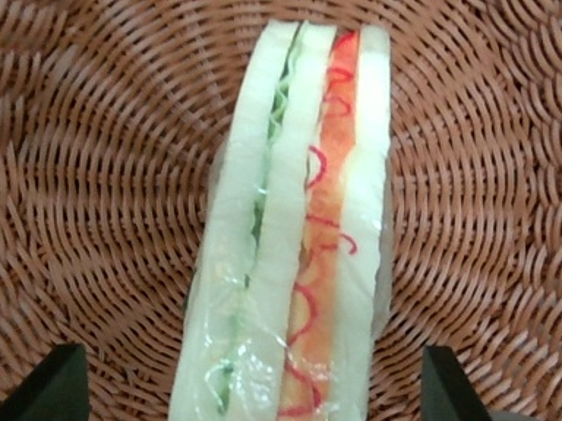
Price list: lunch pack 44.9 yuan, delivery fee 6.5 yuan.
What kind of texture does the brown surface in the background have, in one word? Woven
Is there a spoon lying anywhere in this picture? No, there is no spoon in view.
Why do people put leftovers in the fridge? The cold slows the growth of germs, so the food stays safe to eat for longer.
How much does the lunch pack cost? 44.9 yuan
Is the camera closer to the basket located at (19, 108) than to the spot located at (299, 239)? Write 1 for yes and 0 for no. 0
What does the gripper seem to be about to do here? It seems to be reaching to pick up the wrapped, layered item.
